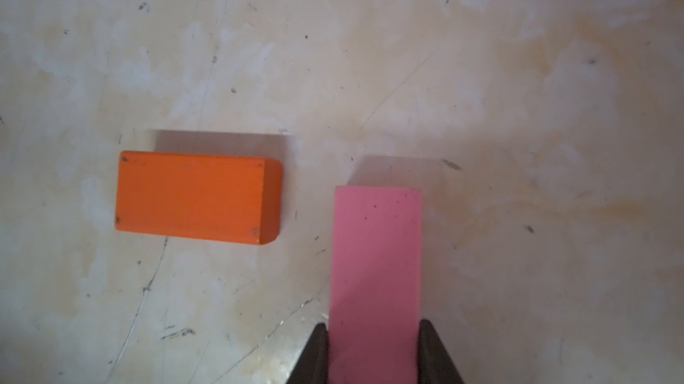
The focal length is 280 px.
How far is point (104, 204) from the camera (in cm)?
12.4
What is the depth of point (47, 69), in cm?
13.0
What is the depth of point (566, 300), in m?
0.097
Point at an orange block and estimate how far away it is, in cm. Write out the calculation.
Location: (208, 197)
Endpoints: (117, 192), (280, 202)
Apparent size = sqrt((280 - 117)**2 + (202 - 192)**2) = 163 px
Real size ~ 6.2 cm
Depth = focal length * real size / apparent size = 280 * 6.2 / 163 = 10.7 cm
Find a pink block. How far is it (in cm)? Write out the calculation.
Location: (376, 259)
Endpoints: (330, 288), (419, 292)
Apparent size = sqrt((419 - 330)**2 + (292 - 288)**2) = 89 px
Real size ~ 2.8 cm
Depth = focal length * real size / apparent size = 280 * 2.8 / 89 = 8.8 cm
